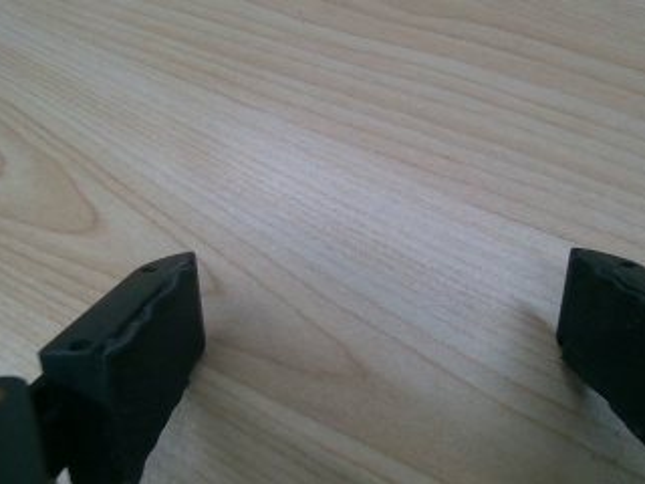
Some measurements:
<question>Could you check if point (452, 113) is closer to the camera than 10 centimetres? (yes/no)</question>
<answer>No</answer>
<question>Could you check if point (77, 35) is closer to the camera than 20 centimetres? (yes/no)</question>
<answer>Yes</answer>
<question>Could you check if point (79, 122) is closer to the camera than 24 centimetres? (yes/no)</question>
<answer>Yes</answer>
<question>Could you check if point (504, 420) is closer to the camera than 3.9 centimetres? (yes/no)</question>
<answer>No</answer>
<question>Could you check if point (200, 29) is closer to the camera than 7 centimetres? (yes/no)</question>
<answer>No</answer>
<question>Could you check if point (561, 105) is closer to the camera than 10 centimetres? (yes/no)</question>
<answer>No</answer>
